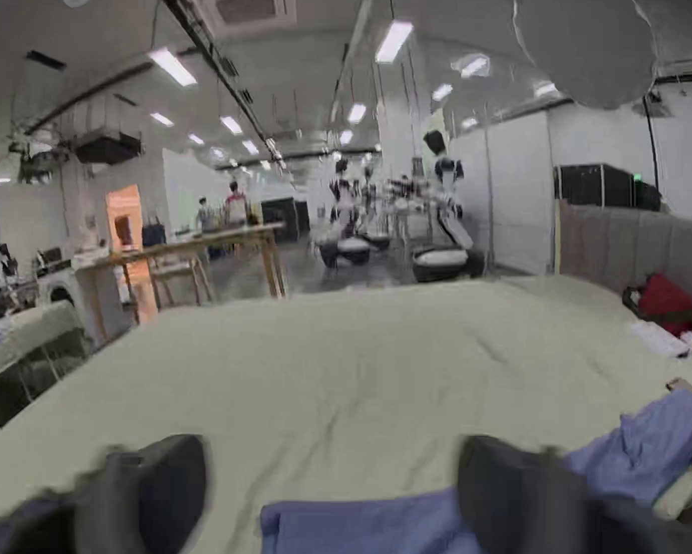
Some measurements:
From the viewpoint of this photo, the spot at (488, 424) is 0.36 m away.
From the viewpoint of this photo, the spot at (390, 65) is 5.14 m away.
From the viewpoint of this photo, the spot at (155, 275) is 2.62 m away.
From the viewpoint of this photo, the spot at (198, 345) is 0.75 m away.
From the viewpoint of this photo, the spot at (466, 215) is 3.75 m away.
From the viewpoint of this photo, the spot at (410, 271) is 3.49 m away.
